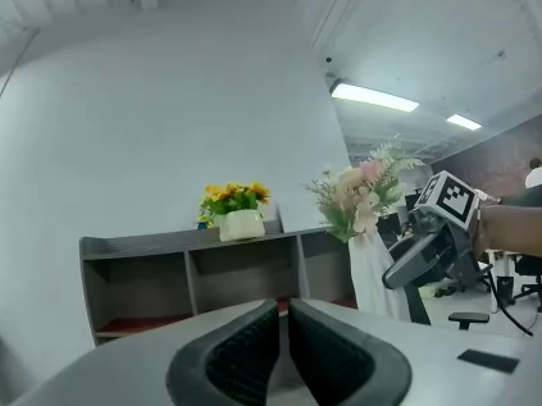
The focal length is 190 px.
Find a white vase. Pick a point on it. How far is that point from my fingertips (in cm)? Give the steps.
Where the fingertips would meet: at (300, 293), depth ~ 11.0 cm
White vase: at (242, 224), depth ~ 46.6 cm
Ahead = object depth - fingertip depth = 46.6 - 11.0 = 35.6 cm
Right of the fingertips ~ -11.7 cm
Down from the fingertips ~ -0.3 cm
Distance = sqrt(ahead**2 + right**2 + down**2) = sqrt(35.6**2 + (-11.7)**2 + (-0.3)**2) = 37.5 cm
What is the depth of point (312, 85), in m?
0.832
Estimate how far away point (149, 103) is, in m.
0.590
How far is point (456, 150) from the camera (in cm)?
363.8
